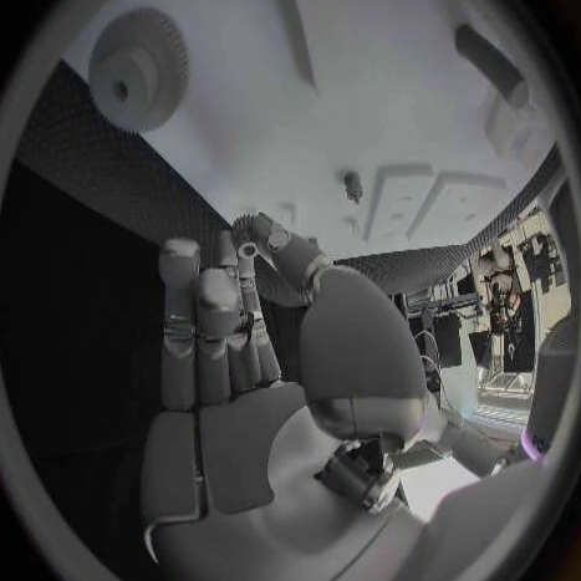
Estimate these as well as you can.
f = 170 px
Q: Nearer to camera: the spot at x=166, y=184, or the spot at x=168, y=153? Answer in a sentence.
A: Between the spot at x=166, y=184 and the spot at x=168, y=153, the lens is nearest to the spot at x=168, y=153.
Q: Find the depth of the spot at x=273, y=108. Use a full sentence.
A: The distance from the camera to the spot at x=273, y=108 comes out to 7.6 cm.
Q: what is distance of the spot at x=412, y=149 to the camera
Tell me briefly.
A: The spot at x=412, y=149 sits 9.2 cm from the camera.
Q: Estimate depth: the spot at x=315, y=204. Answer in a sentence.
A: Judging by eye, the spot at x=315, y=204 is 15.9 cm from the camera.
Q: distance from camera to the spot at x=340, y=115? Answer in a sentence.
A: The image puts the spot at x=340, y=115 at a depth of 7.9 cm.
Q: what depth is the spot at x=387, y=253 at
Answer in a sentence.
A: The spot at x=387, y=253 lies at roughly 26.8 cm from the camera.
